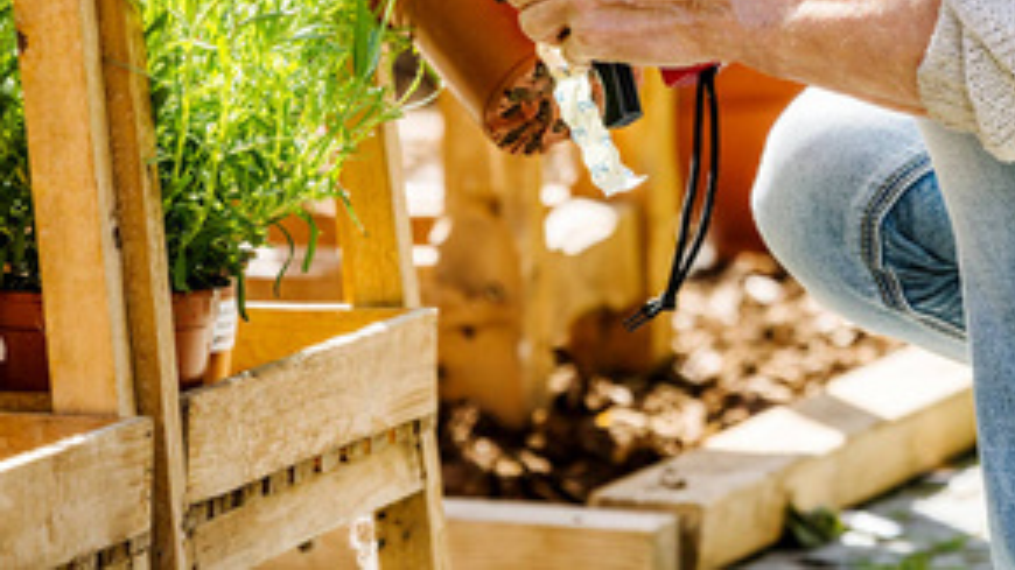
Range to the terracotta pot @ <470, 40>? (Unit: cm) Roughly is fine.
146 cm.
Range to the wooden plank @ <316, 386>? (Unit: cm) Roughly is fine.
142 cm.
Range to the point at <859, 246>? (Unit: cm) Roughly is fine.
160 cm.
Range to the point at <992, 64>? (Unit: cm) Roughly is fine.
134 cm.
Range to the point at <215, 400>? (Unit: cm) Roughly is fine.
136 cm.
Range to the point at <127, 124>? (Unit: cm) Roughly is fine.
132 cm.
